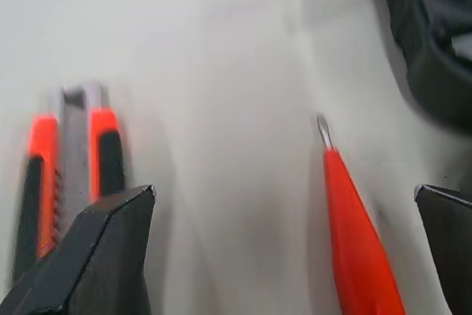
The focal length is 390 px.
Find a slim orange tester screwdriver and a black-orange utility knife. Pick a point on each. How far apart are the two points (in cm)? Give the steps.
Slim orange tester screwdriver: at (364, 277), depth ≈ 11.0 cm
Black-orange utility knife: at (68, 179), depth ≈ 12.8 cm
Difference in the image plane ≈ 9.7 cm
Depth difference = 12.8 − 11.0 = 1.8 cm
Distance = √(difference in the image plane² + depth difference²) = √(9.7² + 1.8²) = 9.9 cm
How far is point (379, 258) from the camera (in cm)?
11.3
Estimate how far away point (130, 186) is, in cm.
13.3
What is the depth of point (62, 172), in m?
0.128
